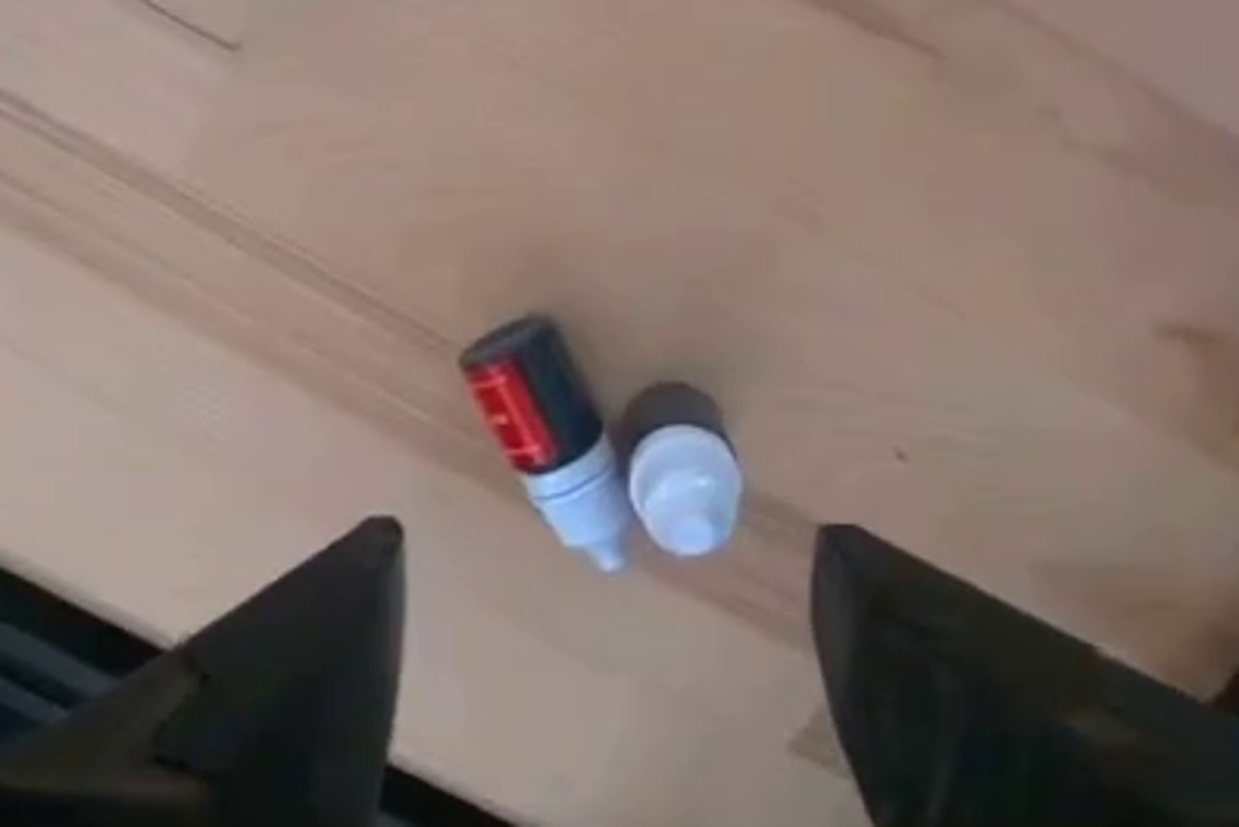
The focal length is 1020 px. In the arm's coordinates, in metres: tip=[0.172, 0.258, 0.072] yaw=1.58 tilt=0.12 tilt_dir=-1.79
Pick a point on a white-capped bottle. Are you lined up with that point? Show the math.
White-capped bottle: at (681, 475)
Spot straight below the gripper: (637, 337)
Gap right in the image: about 0.008 m
Gap up in the image: about -0.015 m
Image right, in the arm's axes = (cos(yaw), sin(yaw)) = (cos(1.58), sin(1.58)) = (-0.009, 1.000)
Image up, in the arm's axes = (-sin(yaw), cos(yaw)) = (-1.000, -0.009)
Move = gap right * image right + gap up * image up = 0.008 * (-0.009, 1.000) + (-0.015) * (-1.000, -0.009) = (0.015, 0.008) m
Goal = tip + move = (0.172, 0.258) + (0.015, 0.008) = (0.187, 0.266) m
Distance to move = sqrt(0.015^2 + 0.008^2) = 0.017 m
Lined up (within 0.02 m)? 0.017 < 0.02, so yes
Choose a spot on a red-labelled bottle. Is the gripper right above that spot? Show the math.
Red-labelled bottle: at (538, 429)
Spot straight below the gripper: (637, 337)
Gap right in the image: about -0.017 m
Gap up in the image: about -0.012 m
Image right, in the arm's axes = (cos(yaw), sin(yaw)) = (cos(1.58), sin(1.58)) = (-0.009, 1.000)
Image up, in the arm's axes = (-sin(yaw), cos(yaw)) = (-1.000, -0.009)
Move = gap right * image right + gap up * image up = -0.017 * (-0.009, 1.000) + (-0.012) * (-1.000, -0.009) = (0.012, -0.017) m
Goal = tip + move = (0.172, 0.258) + (0.012, -0.017) = (0.184, 0.241) m
Distance to move = sqrt(0.012^2 + (-0.017)^2) = 0.021 m
Lined up (within 0.02 m)? 0.021 >= 0.02, so no
